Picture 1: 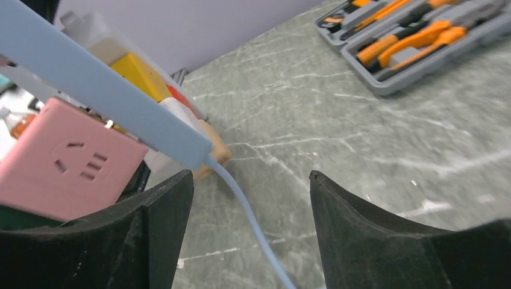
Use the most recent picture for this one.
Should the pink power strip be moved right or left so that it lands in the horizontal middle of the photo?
Right.

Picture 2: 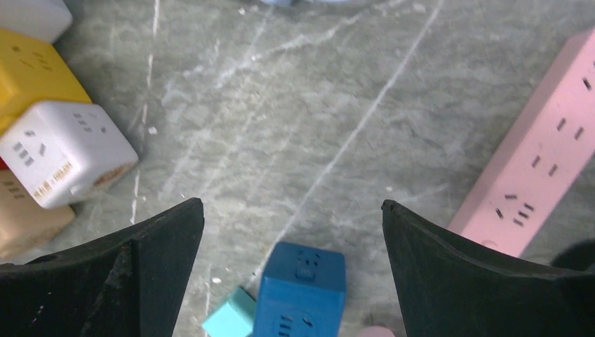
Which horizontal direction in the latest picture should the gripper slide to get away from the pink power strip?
Left.

